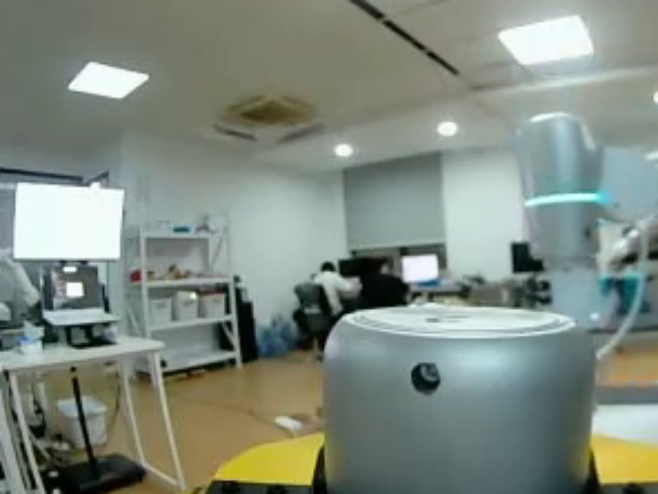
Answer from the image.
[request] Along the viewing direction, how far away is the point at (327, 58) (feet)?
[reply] 11.3 feet
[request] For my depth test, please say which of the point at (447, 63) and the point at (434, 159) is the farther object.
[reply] the point at (434, 159)
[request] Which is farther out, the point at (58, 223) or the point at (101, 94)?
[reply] the point at (101, 94)
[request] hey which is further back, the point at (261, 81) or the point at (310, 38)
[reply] the point at (261, 81)
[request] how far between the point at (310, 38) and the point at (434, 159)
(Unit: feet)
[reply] 8.8 feet
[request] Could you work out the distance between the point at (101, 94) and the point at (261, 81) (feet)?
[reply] 4.9 feet
